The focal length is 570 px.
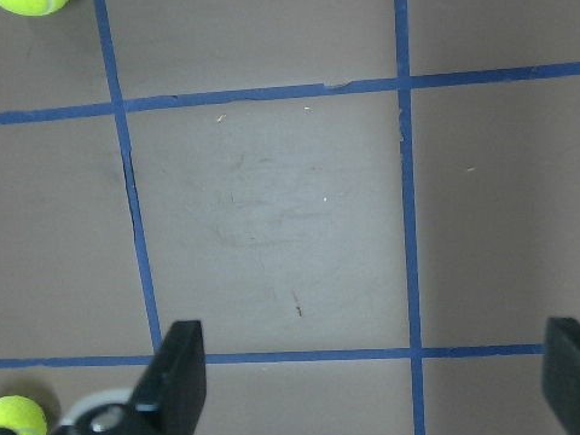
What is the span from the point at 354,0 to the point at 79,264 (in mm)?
332

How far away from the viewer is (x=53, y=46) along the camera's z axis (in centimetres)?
47.0

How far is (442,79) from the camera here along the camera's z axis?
42.7 centimetres

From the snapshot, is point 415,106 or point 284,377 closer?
point 415,106

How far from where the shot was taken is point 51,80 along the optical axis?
1.572ft

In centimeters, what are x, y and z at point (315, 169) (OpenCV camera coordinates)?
(2.2, -3.9, 46.5)

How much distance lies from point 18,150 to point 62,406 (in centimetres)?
25.2

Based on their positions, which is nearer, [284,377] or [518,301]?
[518,301]

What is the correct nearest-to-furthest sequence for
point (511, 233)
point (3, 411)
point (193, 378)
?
point (193, 378), point (511, 233), point (3, 411)

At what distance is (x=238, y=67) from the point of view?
0.45 metres

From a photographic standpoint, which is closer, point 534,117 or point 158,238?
point 534,117

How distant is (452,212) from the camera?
0.46 meters

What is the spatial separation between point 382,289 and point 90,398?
30.0cm

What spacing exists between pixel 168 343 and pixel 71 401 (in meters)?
0.50

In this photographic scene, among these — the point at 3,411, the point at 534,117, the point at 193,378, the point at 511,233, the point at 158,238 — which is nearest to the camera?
the point at 193,378

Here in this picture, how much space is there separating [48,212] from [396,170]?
1.005 feet

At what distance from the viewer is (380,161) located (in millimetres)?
454

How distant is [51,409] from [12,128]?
0.899ft

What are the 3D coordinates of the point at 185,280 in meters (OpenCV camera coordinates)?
(-0.092, 0.056, 0.513)

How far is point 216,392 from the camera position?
0.54 meters

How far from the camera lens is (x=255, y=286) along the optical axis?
0.50 meters

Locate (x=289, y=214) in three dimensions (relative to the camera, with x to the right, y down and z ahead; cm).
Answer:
(0.0, -0.3, 48.0)

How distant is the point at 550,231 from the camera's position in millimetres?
448
